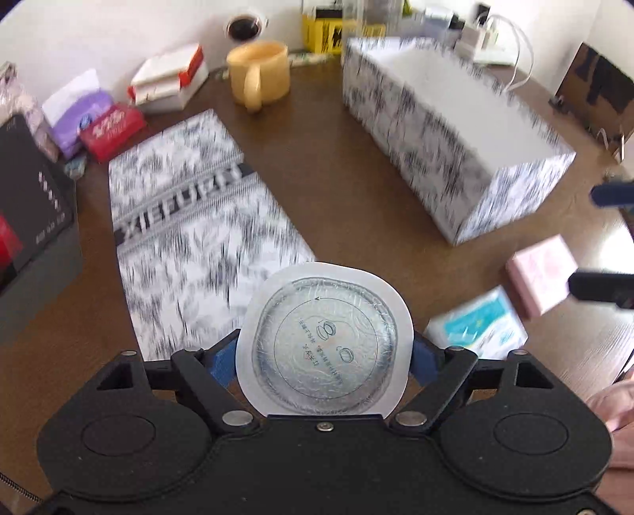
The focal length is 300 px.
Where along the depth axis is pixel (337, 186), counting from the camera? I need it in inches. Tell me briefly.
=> Pixel (337, 186) has a depth from the camera of 12.3 in.
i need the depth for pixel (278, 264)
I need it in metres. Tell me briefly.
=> Seen from the camera, pixel (278, 264) lies at a depth of 0.265 m.
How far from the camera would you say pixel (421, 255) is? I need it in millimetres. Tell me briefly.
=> The range from the camera to pixel (421, 255) is 273 mm.
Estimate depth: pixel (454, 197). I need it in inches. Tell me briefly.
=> Pixel (454, 197) has a depth from the camera of 10.0 in.
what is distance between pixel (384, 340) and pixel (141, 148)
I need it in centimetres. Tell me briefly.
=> The estimated distance from pixel (141, 148) to pixel (384, 340) is 44.4 cm.
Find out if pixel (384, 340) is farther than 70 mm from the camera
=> Yep
